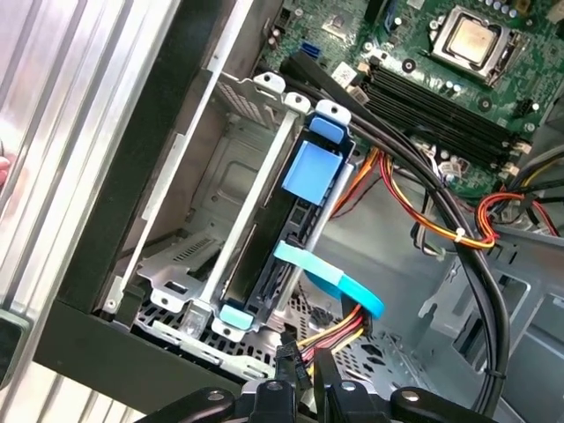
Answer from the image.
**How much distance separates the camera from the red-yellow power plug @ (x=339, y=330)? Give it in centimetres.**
18.3

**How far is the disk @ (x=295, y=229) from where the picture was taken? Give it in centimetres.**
17.9

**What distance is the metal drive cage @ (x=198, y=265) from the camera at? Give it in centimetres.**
23.6

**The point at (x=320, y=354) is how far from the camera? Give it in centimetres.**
14.3

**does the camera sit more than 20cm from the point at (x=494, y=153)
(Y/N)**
Y

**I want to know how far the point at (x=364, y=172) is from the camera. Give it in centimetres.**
25.5

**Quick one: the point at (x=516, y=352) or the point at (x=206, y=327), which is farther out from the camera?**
point at (x=516, y=352)

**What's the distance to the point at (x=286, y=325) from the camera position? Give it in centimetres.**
25.3

